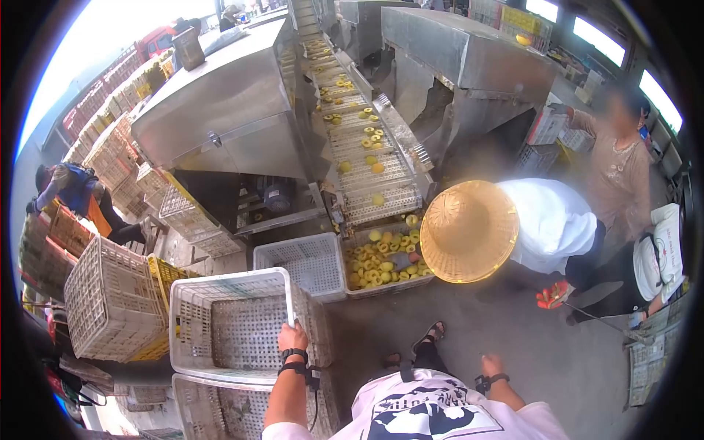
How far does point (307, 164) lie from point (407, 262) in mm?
734

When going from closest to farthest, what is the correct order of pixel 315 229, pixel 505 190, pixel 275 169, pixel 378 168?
1. pixel 505 190
2. pixel 275 169
3. pixel 378 168
4. pixel 315 229

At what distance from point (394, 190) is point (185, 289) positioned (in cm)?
109.7

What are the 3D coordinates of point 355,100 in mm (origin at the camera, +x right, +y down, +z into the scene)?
(3, -967, 1548)

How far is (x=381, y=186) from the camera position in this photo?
1.145 m

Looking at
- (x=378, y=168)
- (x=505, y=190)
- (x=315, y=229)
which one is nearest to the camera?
(x=505, y=190)

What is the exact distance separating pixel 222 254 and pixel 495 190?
1.647m

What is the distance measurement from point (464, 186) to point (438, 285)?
0.727 metres

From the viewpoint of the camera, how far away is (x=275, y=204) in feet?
3.592

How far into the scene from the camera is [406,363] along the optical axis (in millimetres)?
487

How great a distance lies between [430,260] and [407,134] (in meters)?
0.828

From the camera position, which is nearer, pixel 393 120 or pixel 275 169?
pixel 275 169

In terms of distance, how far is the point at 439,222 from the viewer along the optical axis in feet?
1.921

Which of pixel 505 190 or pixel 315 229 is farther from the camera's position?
pixel 315 229

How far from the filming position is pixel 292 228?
63.77 inches

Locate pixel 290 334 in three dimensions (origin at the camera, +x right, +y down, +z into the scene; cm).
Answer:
(-17.2, 29.2, 53.8)

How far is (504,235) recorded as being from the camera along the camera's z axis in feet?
1.788

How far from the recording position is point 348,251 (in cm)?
148.9

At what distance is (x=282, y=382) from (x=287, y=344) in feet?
0.441

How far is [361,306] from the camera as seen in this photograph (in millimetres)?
1434

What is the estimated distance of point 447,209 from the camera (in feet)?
1.889

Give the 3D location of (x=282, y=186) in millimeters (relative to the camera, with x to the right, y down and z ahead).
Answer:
(-384, -210, 1146)
